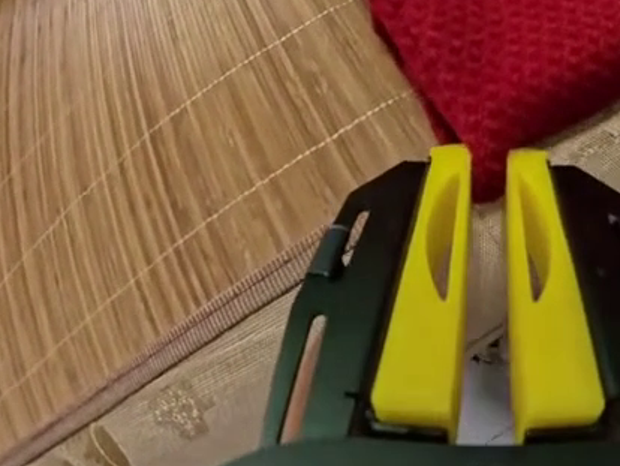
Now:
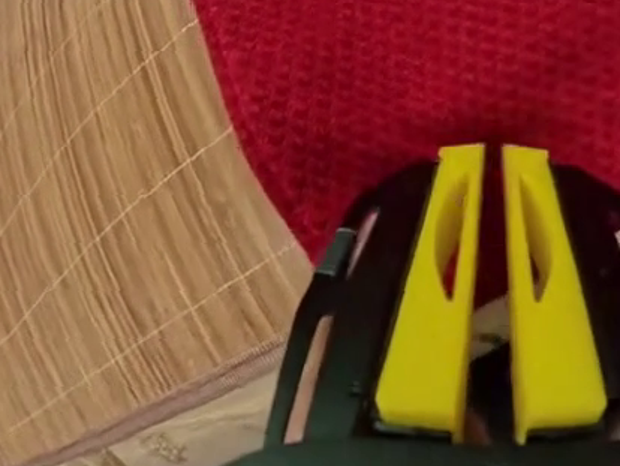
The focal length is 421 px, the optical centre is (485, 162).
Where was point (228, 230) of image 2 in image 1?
[318, 96]
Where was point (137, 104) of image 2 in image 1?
[222, 6]
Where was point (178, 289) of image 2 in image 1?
[245, 168]
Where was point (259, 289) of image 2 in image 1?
[349, 150]
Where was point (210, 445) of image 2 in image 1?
[245, 394]
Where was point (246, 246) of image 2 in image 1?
[337, 108]
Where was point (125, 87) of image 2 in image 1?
out of view
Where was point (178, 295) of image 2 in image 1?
[244, 175]
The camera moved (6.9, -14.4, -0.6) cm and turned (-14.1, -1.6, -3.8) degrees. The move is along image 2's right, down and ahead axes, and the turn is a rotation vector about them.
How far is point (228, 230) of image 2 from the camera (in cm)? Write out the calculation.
In image 1: (318, 96)
Lens distortion: too large to triangulate
Depth ≈ 22.9 cm
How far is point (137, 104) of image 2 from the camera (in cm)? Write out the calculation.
In image 1: (222, 6)
Lens distortion: too large to triangulate
Depth ≈ 23.3 cm
